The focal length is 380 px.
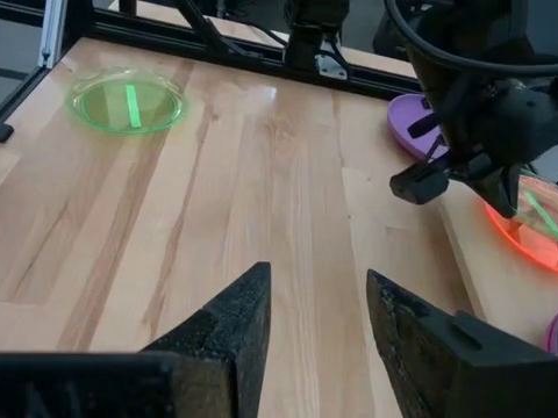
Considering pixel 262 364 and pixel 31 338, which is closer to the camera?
pixel 262 364

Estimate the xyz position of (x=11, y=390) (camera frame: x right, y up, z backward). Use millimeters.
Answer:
(-27, -18, -37)

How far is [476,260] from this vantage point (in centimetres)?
38.4

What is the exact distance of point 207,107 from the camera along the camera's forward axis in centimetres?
54.2

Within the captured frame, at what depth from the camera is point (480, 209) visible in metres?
0.441

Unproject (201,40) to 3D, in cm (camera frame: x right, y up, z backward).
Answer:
(-12.9, 28.2, -62.6)

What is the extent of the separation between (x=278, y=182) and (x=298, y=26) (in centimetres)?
29.1

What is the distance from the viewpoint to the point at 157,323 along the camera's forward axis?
1.036 feet

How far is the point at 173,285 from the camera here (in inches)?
13.50

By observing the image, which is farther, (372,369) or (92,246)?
(92,246)

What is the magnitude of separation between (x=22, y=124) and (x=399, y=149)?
505 millimetres

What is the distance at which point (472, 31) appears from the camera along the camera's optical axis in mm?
275

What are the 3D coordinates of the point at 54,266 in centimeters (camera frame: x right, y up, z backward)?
(-19.9, -5.1, -33.0)

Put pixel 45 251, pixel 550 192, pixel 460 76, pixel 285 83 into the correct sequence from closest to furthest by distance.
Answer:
1. pixel 460 76
2. pixel 45 251
3. pixel 550 192
4. pixel 285 83

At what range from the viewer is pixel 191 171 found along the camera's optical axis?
0.448 metres

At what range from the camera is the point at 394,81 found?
2.269ft

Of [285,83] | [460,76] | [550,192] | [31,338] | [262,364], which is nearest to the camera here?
[262,364]

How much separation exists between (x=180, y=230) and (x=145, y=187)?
0.237 ft

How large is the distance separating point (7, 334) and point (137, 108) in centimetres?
32.2

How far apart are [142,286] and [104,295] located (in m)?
0.032

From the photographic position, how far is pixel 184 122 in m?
0.508

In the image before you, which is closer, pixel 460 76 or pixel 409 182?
pixel 460 76

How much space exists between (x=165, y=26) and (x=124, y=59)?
11.2 cm
